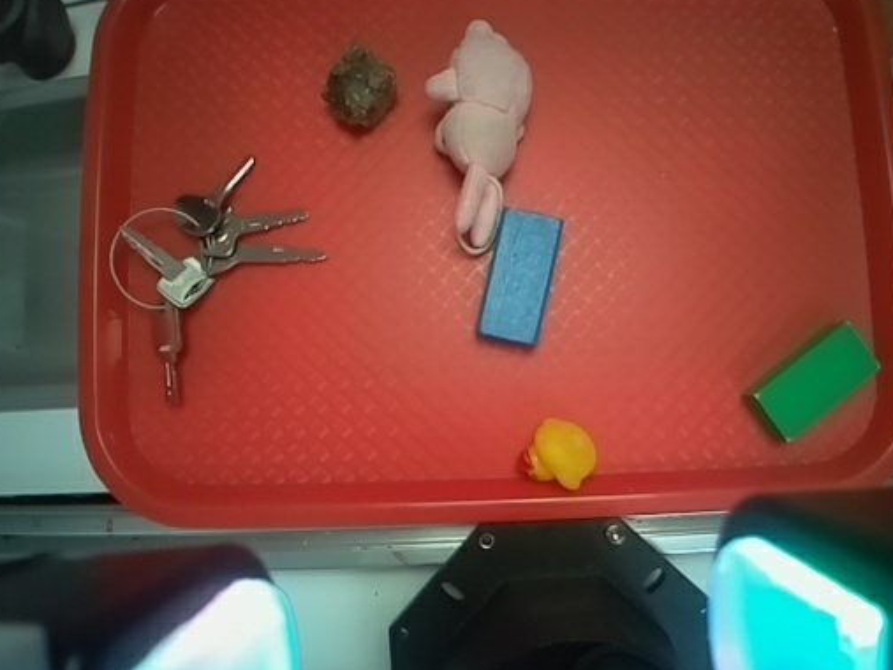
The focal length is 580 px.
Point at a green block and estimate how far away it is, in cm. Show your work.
Pixel: (814, 381)
Endpoints: (761, 424), (864, 341)
Size in the image = sqrt((864 - 761)^2 + (424 - 341)^2) = 132 px
Actual size ≈ 6.5 cm
Distance from the camera = focal length * actual size / size in the image = 580 * 6.5 / 132 = 28.6 cm
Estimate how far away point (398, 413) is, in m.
0.275
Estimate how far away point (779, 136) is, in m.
0.291
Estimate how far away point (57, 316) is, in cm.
27.6
